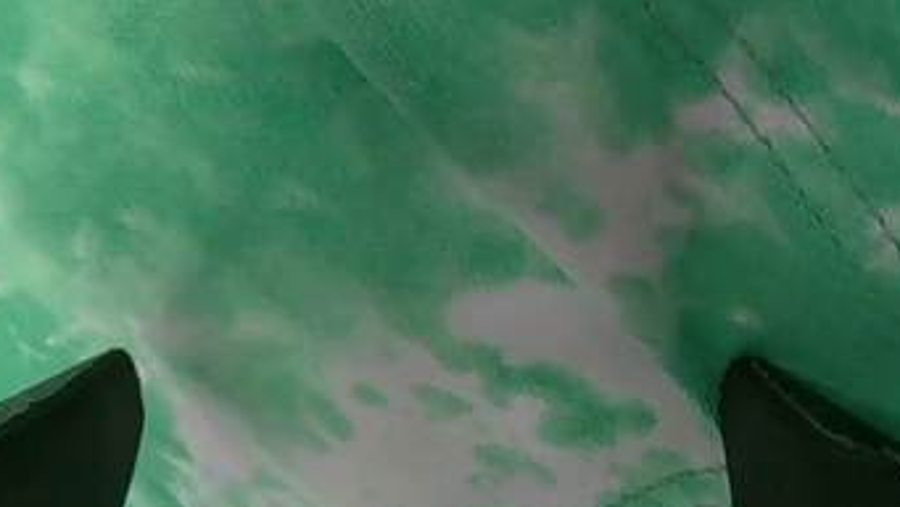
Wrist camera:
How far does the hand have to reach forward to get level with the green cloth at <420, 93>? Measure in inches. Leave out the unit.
0.7
